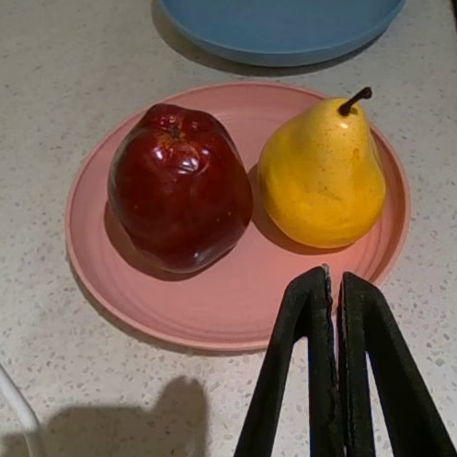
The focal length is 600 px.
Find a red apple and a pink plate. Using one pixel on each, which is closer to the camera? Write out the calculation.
Red apple: pixel (178, 183), depth ≈ 28.1 cm
Pink plate: pixel (207, 312), depth ≈ 33.1 cm
Compare the depths: 28.1 < 33.1
Closer to the camera: red apple
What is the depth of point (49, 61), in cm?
44.2
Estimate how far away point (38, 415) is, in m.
0.306
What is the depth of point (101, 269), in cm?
33.7
